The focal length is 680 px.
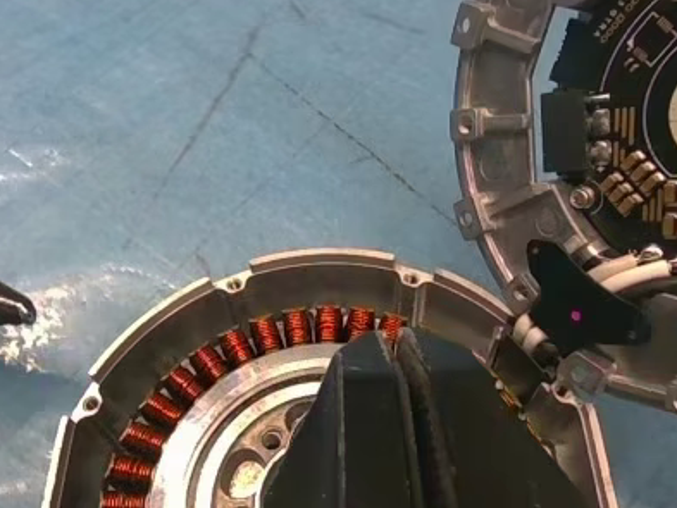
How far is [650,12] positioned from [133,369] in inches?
4.15

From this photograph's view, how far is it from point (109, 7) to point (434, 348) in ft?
0.651

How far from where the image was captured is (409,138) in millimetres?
195

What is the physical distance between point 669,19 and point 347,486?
0.083 meters

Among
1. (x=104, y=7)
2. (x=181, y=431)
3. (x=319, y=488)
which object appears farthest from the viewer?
(x=104, y=7)

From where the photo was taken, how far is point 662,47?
0.340 feet

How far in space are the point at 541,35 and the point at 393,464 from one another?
3.13 inches

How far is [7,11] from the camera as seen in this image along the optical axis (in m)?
0.235

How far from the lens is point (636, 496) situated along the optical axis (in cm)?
13.8

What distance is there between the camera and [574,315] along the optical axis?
0.376ft

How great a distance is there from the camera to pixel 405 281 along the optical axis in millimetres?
133

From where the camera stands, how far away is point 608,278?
0.364 ft

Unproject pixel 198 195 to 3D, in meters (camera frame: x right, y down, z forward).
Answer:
(-0.038, -0.016, 0.185)

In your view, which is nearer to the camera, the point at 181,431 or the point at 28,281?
the point at 181,431

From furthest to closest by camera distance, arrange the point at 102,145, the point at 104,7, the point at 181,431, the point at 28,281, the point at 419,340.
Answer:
the point at 104,7, the point at 102,145, the point at 28,281, the point at 181,431, the point at 419,340

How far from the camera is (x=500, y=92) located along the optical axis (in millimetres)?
122

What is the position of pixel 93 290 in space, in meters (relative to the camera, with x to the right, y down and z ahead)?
(-0.061, 0.009, 0.169)

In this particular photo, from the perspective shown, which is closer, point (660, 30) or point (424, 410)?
point (424, 410)

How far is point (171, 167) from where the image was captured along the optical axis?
19.1 centimetres

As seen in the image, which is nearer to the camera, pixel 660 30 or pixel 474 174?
pixel 660 30

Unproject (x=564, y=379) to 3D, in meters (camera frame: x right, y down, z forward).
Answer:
(0.039, 0.022, 0.119)

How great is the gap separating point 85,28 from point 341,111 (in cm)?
9.6

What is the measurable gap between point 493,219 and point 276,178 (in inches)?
3.04
